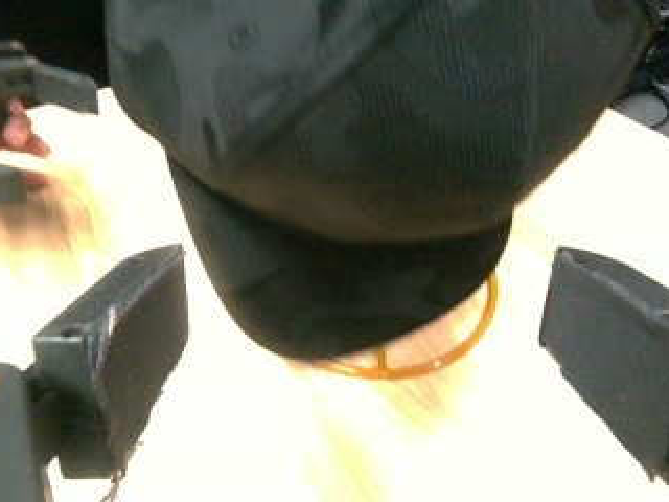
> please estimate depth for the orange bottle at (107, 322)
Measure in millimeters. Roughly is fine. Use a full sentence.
I'd need a view that shows the orange bottle, and this one doesn't.
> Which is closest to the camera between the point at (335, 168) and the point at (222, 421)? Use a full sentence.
Looking at the point at (335, 168) and the point at (222, 421), the camera sits closer to the point at (335, 168).
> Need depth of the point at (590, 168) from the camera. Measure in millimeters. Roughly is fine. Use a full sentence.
The picture puts the point at (590, 168) at a depth of 386mm.
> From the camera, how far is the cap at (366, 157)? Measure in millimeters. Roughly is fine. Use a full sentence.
From the lens, the cap at (366, 157) is about 124mm away.
